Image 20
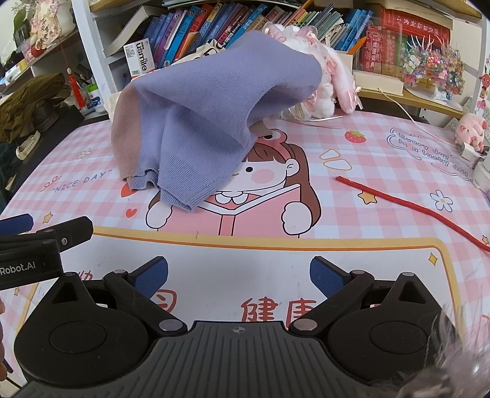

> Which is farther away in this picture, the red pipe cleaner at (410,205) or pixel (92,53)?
pixel (92,53)
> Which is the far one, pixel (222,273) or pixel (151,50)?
pixel (151,50)
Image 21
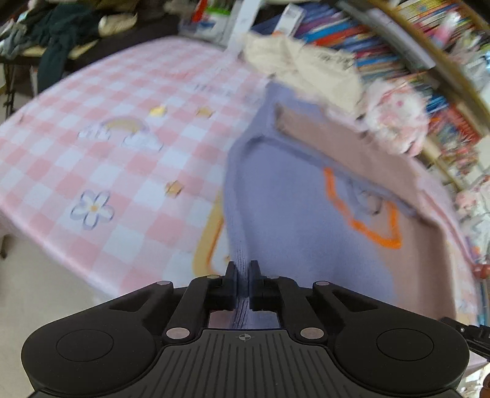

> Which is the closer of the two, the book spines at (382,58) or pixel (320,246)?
pixel (320,246)
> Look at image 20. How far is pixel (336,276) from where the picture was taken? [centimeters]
9.6 centimeters
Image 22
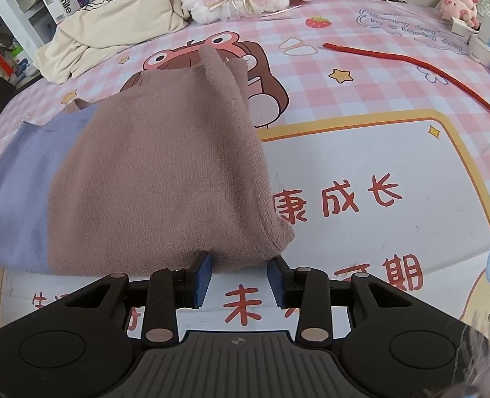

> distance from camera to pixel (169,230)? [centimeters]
14.8 centimeters
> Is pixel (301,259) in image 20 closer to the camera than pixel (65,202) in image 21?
no
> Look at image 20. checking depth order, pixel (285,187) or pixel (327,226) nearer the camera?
pixel (327,226)
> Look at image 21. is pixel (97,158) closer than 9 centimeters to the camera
no
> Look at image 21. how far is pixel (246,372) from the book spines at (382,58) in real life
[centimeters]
72.8 centimeters
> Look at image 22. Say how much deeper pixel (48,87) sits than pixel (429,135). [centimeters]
20.9 centimeters
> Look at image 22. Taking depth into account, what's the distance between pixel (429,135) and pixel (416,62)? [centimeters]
12.1 centimeters
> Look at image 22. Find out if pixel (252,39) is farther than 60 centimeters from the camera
no
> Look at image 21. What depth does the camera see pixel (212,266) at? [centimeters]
17.3 centimeters
